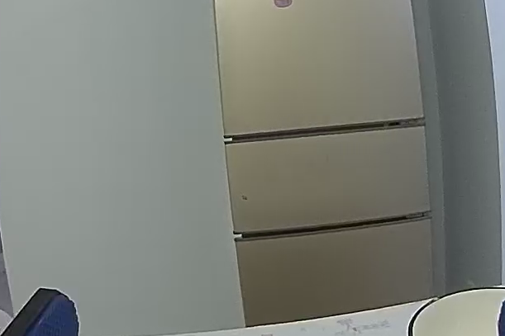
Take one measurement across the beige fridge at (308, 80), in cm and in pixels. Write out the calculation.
True size ≈ 51.2 cm
Opposite edges: (221, 88), (418, 71)
Apparent size = √((418 − 221)² + (88 − 71)²) = 198 px
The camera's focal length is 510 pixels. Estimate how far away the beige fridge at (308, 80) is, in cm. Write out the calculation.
Distance = focal length × true size ÷ apparent size = 510 × 51.2 ÷ 198 = 131.9 cm
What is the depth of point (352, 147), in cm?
128.3
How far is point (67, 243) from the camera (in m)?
1.716
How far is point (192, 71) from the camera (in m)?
1.755
